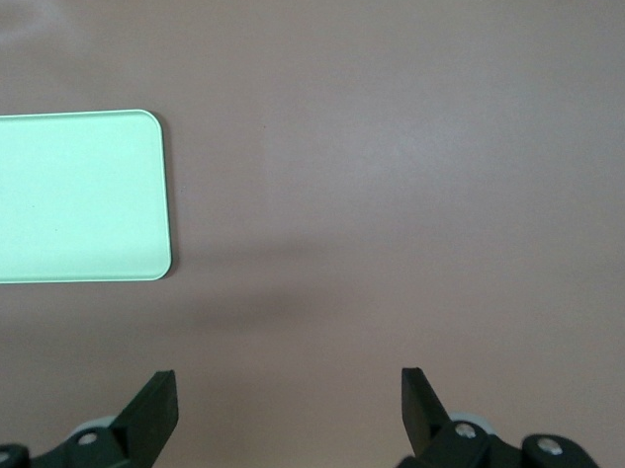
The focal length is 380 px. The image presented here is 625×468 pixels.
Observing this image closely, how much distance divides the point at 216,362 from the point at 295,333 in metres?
0.143

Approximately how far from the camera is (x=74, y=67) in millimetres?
589

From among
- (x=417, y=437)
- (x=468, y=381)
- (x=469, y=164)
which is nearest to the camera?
(x=417, y=437)

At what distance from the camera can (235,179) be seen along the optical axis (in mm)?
594

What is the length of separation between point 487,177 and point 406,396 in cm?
50.5

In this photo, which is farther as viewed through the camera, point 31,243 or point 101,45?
point 31,243

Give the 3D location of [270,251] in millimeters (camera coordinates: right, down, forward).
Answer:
(-66, 27, 604)

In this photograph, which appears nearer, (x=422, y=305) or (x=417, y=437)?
(x=417, y=437)

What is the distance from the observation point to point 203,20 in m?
0.569

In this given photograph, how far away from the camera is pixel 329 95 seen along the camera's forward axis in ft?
1.872

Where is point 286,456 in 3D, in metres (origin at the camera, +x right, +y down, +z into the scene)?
(-0.044, 0.378, 0.643)

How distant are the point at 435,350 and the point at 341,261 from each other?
207mm

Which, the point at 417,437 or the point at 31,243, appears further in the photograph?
the point at 31,243

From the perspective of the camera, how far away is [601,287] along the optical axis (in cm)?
57.8

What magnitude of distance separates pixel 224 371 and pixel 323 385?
165mm

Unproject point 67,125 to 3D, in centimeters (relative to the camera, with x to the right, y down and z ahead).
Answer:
(-38.3, -16.9, 59.6)

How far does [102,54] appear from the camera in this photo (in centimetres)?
58.4

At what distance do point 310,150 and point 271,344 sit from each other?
31.5cm

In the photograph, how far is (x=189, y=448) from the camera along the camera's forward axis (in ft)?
2.138

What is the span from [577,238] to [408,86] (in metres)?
0.343

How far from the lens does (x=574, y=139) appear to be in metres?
0.556

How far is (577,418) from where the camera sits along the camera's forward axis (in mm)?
603

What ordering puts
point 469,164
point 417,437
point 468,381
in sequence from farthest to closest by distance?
point 468,381
point 469,164
point 417,437
